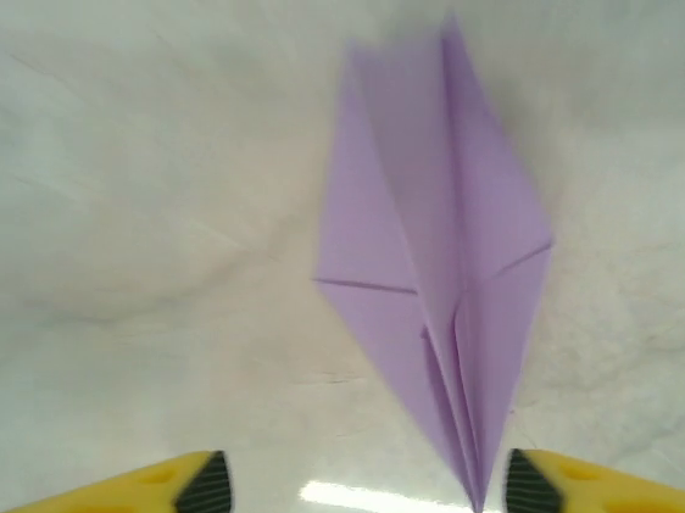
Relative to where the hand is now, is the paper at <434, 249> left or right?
right
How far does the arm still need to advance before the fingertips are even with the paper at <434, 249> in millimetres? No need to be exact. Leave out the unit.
130
